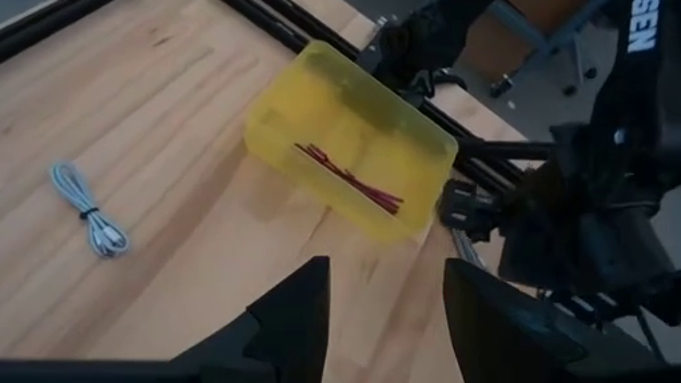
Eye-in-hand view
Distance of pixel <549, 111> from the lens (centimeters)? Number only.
252.2
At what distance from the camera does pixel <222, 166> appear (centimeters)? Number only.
53.1
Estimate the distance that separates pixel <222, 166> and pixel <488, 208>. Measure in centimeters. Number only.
31.7
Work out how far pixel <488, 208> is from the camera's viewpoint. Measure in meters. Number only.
0.477
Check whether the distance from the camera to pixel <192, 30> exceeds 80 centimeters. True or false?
false
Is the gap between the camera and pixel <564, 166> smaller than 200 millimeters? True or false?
false
